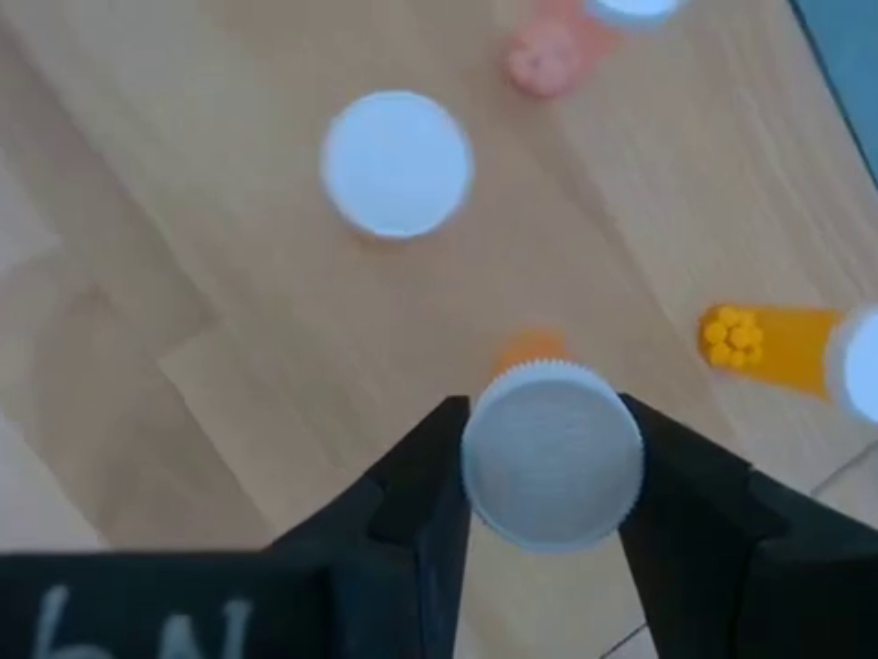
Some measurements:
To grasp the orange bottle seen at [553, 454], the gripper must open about one inch.
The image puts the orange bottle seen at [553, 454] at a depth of three inches.
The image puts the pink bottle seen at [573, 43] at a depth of six inches.
